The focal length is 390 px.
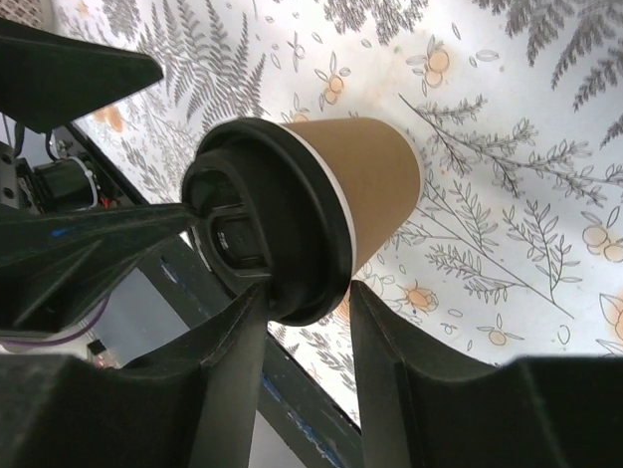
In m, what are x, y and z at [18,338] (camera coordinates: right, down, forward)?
(-0.115, 0.041, 0.151)

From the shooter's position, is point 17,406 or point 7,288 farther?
point 7,288

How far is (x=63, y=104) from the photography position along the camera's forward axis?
19.0 centimetres

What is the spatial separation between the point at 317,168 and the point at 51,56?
0.13 meters

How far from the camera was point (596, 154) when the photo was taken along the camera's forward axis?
0.16 m

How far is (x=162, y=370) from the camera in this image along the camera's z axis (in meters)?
0.07

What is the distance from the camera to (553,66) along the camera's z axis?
0.16 metres

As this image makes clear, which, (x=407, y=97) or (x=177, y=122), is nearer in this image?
(x=407, y=97)

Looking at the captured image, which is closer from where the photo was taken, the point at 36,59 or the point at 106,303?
the point at 36,59

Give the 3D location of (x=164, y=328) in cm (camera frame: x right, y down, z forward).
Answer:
(-20.4, 13.0, 53.9)

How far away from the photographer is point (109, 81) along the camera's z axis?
7.41 inches

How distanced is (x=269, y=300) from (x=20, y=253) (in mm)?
83

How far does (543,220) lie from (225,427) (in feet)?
0.55

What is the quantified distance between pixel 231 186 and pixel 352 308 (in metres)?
0.07

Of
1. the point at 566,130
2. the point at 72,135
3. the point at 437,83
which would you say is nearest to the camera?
the point at 566,130

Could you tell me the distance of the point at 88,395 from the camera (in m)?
0.04

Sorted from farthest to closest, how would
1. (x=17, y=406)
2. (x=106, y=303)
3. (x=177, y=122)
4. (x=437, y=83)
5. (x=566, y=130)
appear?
(x=106, y=303) > (x=177, y=122) > (x=437, y=83) > (x=566, y=130) > (x=17, y=406)

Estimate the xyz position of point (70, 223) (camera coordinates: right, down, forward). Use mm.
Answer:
(-84, -4, 135)

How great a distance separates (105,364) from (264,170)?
0.85 m

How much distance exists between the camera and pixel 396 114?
0.21 metres

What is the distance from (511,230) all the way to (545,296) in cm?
3.7

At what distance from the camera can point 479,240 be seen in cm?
20.3

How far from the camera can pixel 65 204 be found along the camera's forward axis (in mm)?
448
